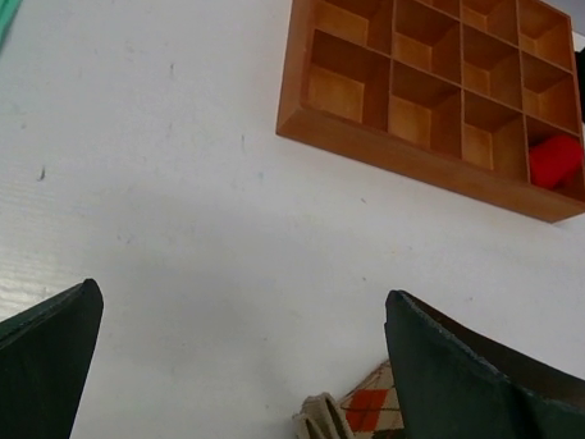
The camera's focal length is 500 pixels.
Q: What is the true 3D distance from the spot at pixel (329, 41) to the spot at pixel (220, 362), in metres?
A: Approximately 0.300 m.
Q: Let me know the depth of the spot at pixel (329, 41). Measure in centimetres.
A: Approximately 46.7 cm.
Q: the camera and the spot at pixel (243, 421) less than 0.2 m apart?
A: No.
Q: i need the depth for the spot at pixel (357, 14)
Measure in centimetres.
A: Approximately 54.2 cm.
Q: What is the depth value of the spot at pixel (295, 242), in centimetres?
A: Approximately 43.2 cm.
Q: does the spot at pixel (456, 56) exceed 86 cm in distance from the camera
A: No.
